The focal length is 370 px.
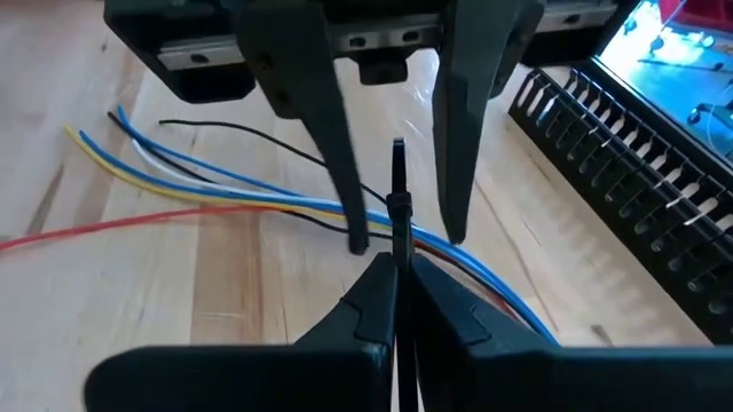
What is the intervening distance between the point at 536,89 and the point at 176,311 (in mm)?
297

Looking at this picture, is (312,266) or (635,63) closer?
(312,266)

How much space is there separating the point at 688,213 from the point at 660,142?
74 millimetres

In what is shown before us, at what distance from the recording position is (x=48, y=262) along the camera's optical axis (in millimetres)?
160

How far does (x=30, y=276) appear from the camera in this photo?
0.15 metres

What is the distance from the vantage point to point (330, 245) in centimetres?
19.8

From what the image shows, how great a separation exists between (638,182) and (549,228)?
0.205 feet

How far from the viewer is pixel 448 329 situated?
0.215ft

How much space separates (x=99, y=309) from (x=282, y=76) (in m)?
0.12

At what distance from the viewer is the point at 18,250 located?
0.528 feet

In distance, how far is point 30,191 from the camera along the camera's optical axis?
181mm

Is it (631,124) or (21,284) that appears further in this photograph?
(631,124)

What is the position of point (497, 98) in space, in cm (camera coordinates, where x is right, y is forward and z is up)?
(12.3, 35.1, 10.2)

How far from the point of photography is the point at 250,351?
3.4 cm

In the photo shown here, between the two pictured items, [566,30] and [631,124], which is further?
[631,124]

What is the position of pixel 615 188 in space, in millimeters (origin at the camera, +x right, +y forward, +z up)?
(168, 251, 12)

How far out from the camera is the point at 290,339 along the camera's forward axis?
0.527 ft

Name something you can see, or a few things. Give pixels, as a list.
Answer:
- stretch (397, 234)
- thin black zip tie (397, 172)
- cables (230, 198)
